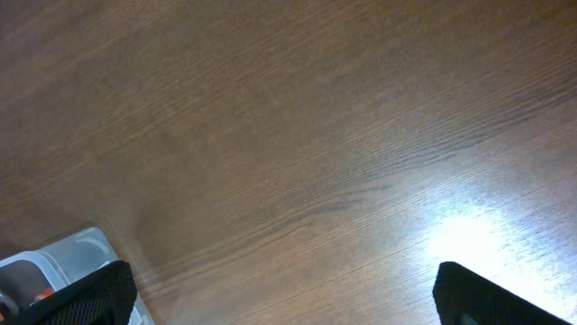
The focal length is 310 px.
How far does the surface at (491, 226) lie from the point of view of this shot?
Approximately 35.2 cm.

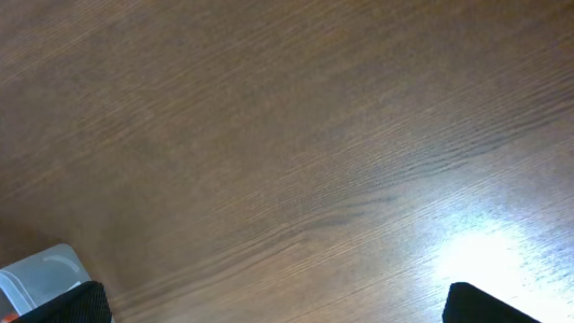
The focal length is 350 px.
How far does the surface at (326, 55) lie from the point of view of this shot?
Approximately 33.0 cm.

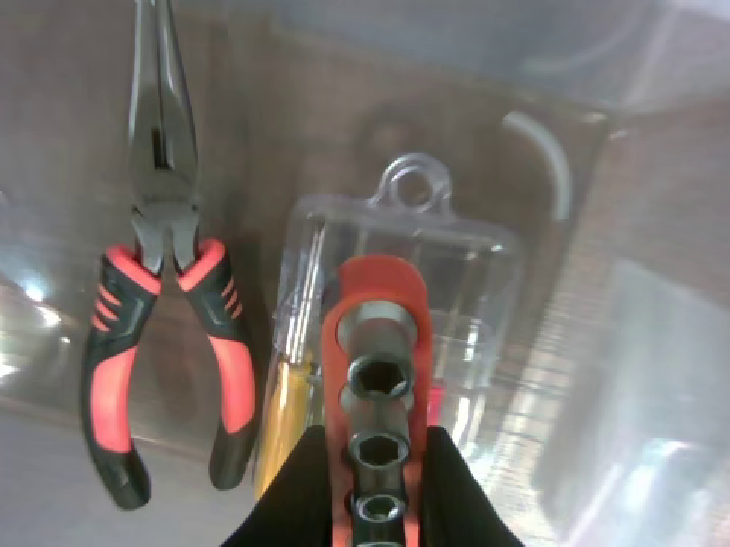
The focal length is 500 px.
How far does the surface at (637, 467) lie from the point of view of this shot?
Approximately 19.0 cm.

